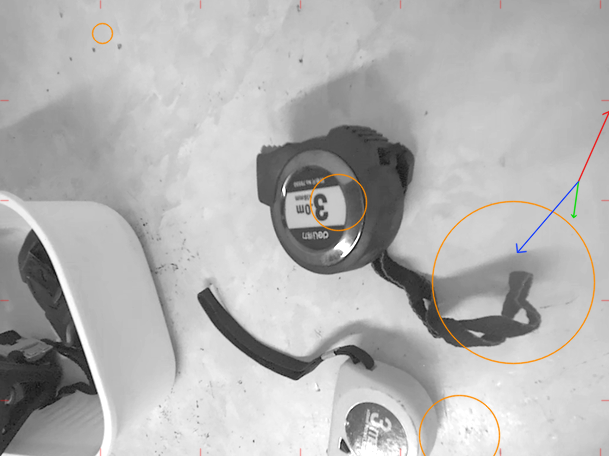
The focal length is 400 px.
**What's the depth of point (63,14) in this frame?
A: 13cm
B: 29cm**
B

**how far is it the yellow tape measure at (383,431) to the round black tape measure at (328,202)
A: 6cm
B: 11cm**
B

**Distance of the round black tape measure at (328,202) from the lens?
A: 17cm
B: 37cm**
A

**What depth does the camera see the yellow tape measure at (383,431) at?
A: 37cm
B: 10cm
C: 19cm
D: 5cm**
C

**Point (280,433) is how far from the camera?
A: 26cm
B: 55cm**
A

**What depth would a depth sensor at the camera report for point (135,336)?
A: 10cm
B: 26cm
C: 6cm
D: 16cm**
B

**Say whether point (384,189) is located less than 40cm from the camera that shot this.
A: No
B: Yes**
B

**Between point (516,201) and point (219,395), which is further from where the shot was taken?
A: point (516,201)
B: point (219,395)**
B

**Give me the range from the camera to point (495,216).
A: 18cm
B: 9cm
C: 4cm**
A

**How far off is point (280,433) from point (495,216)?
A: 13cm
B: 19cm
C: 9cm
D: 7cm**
B

